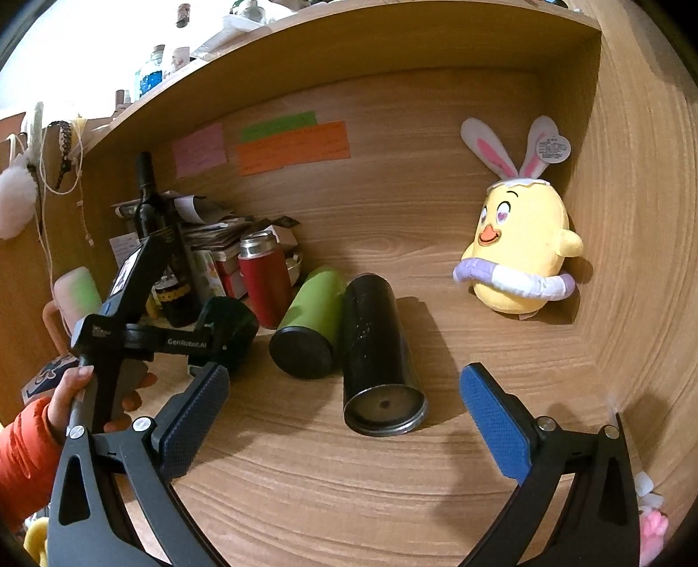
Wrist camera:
How far away does the yellow plush chick @ (520, 252) sit from the point where this was shot? Reply in plain English.

The yellow plush chick @ (520, 252) is at a depth of 0.259 m.

Which of these is closer to the viewer: the green tumbler @ (309, 318) or the spot at (360, 494)? Reply in plain English.

Of the green tumbler @ (309, 318) and the spot at (360, 494), the camera is closer to the spot at (360, 494).

how about the spot at (302, 339), is it farther than 0.3 m from the camera
Reply YES or NO.

NO

Could you check which is nearer to the camera, the spot at (234, 223) or the spot at (504, 162)? Reply in plain English.

Comparing the spot at (234, 223) and the spot at (504, 162), the smaller distance from the camera belongs to the spot at (504, 162).

In three-dimensional space, how far apart are the spot at (366, 501) and the green tumbler @ (309, 318)? Reply in plain English.

The straight-line distance between the spot at (366, 501) and the green tumbler @ (309, 318) is 0.177 m.

